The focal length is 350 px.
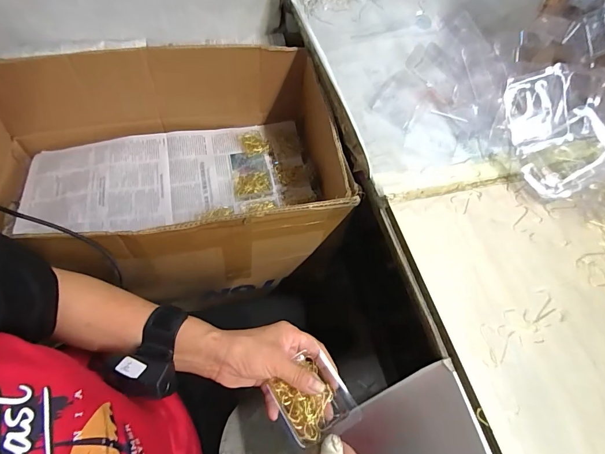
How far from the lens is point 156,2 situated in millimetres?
641

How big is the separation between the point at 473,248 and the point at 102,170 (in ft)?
2.159

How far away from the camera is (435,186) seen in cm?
47.4

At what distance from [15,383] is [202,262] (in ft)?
1.054

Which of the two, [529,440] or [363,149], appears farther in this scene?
[363,149]

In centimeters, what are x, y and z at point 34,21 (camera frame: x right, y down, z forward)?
(-49.4, -37.9, 61.6)

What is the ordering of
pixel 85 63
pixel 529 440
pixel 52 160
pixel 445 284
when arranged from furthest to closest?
pixel 52 160 > pixel 85 63 > pixel 445 284 > pixel 529 440

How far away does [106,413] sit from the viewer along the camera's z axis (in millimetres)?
277

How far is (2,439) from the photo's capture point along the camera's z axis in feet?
0.657

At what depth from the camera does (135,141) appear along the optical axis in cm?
71.6

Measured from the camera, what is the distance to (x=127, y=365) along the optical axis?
1.069ft

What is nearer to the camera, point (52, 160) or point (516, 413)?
point (516, 413)

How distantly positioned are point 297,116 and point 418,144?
0.333m

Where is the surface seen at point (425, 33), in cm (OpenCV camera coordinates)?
(20.5, -32.6, 61.8)

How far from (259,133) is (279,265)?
0.309m

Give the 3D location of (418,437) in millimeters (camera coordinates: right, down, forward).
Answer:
(118, 218, 378)

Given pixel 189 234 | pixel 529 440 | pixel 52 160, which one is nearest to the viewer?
pixel 529 440

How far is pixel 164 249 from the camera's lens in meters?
0.473

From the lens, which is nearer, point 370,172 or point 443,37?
point 370,172

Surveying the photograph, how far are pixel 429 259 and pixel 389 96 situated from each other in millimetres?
256

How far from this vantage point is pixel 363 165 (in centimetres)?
49.0

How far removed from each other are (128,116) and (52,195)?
215 mm

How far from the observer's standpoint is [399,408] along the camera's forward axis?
391mm
